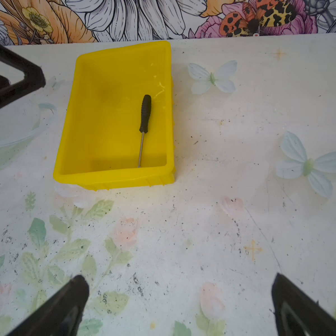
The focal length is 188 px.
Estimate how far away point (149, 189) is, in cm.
32.4
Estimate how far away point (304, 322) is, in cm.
6.8
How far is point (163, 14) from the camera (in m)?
0.422
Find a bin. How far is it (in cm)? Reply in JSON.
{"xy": [112, 180], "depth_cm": 25.9}
